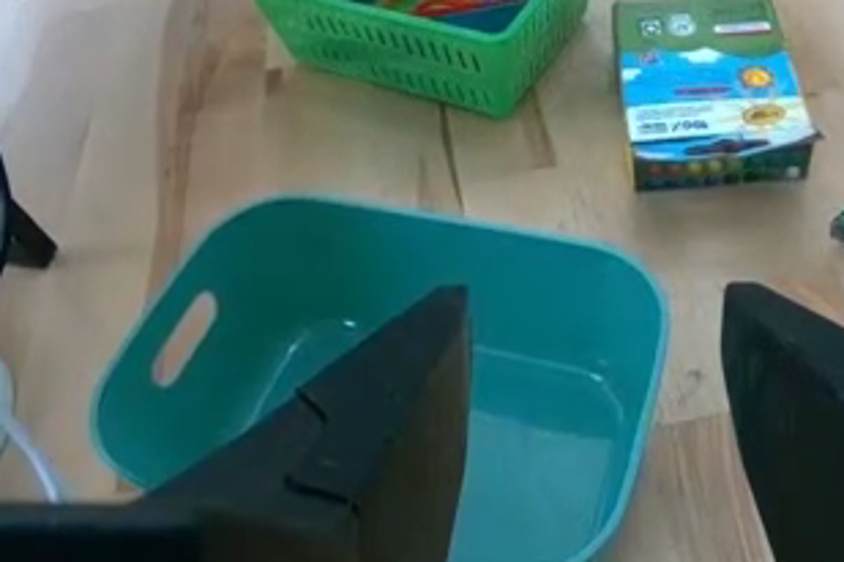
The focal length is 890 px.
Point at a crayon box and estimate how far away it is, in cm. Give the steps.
Position in the image: (716, 121)
Opposite edges: (622, 97), (799, 82)
Span in pixels = sqrt((799 - 622)**2 + (97 - 82)**2) = 178 px
True span ~ 7.2 cm
Distance from the camera = focal length * true span / span in pixels = 890 * 7.2 / 178 = 36.0 cm
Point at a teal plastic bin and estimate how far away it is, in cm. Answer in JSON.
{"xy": [315, 265], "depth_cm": 30.8}
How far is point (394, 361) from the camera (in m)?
0.080
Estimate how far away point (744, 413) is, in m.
0.097
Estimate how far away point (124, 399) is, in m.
0.258
